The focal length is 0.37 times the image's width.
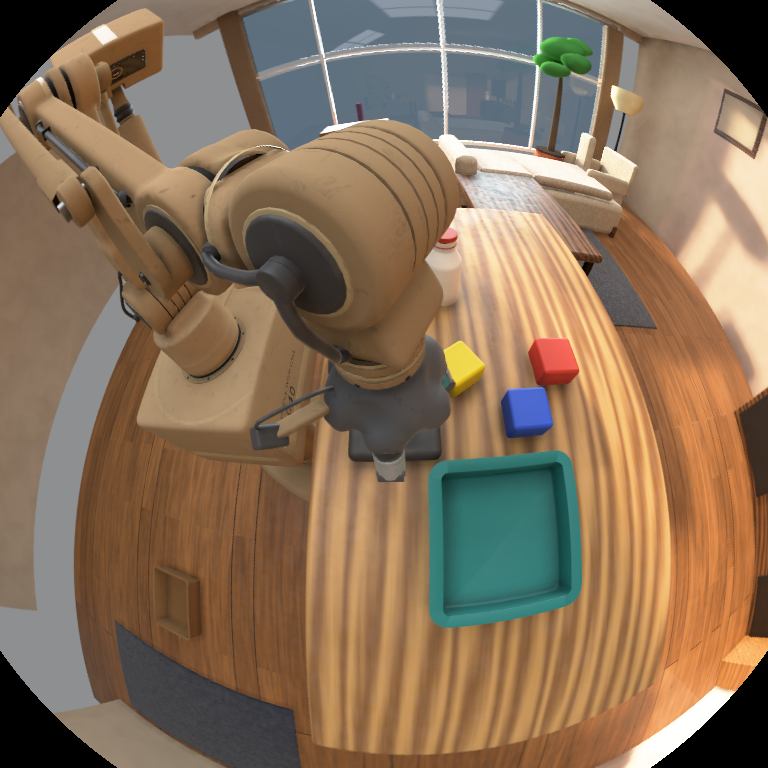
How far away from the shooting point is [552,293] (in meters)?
0.704

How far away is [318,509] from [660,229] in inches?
189.29

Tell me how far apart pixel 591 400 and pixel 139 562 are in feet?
7.964

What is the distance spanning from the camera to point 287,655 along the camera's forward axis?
33.63 inches

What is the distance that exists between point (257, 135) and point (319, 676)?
0.746 m

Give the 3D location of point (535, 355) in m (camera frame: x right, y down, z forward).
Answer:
(0.340, -0.064, 0.569)

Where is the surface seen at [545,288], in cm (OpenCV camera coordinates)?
(48.4, -28.6, 71.6)

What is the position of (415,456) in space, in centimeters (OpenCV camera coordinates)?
(5.8, 13.3, 50.5)

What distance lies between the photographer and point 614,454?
1.548ft

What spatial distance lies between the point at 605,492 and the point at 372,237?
661 millimetres

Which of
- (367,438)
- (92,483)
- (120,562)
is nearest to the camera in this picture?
(367,438)

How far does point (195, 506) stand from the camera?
1.258 m

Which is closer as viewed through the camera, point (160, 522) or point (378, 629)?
point (378, 629)

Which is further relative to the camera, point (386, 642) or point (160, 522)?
point (160, 522)

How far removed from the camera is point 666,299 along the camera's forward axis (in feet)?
5.335

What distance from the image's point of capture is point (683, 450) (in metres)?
1.046

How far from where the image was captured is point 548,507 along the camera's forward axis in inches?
17.62

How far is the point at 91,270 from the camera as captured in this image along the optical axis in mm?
2250

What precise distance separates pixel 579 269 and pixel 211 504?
6.600 feet

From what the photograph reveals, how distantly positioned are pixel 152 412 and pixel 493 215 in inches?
50.22

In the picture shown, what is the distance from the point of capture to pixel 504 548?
42.5 centimetres

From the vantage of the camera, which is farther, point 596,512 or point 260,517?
point 260,517

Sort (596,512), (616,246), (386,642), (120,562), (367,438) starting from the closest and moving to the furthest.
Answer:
(367,438) < (386,642) < (596,512) < (120,562) < (616,246)
